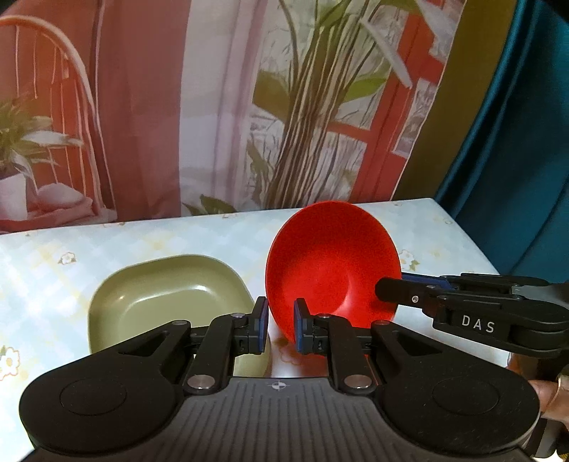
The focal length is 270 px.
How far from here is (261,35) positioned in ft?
0.810

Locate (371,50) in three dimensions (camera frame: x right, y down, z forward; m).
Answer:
(0.127, -0.261, 0.281)

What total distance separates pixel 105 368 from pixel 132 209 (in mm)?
384

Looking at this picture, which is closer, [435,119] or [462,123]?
[435,119]

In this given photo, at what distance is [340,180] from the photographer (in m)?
0.430

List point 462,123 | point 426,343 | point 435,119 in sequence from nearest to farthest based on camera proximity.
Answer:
1. point 426,343
2. point 435,119
3. point 462,123

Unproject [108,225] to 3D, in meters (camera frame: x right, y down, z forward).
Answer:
(-0.229, -0.019, 0.306)

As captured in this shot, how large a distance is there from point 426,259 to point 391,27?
0.347 meters

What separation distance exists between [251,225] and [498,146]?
55.1cm

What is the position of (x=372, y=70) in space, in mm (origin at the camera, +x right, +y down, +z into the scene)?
(133, -240, 305)

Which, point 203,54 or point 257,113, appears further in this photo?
point 257,113

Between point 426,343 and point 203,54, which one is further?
point 203,54

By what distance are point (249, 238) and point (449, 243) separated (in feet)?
1.126

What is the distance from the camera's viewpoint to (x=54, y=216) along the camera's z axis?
319 mm

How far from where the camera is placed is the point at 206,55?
250mm

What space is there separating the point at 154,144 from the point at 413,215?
439mm

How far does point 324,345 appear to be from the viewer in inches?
3.82

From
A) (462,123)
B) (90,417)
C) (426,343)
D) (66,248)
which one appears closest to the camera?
(90,417)

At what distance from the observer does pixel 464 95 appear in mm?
404

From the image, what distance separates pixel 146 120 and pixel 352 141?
30.1cm

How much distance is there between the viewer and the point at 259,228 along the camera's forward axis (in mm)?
347

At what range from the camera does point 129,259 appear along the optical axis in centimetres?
26.7

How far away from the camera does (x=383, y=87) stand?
1.077 ft
